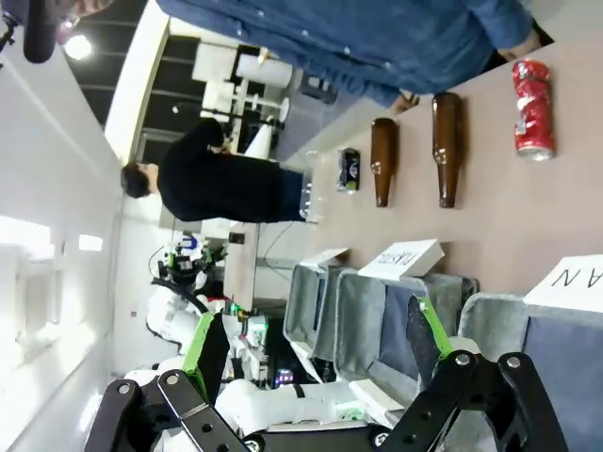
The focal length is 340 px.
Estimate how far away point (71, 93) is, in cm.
262.4
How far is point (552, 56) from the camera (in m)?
0.34
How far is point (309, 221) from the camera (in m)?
1.16
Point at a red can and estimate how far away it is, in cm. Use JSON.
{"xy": [534, 140], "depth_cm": 33.8}
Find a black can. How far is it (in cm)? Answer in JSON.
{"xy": [349, 183], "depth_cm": 85.1}
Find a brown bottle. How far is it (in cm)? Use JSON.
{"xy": [383, 140], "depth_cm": 69.2}
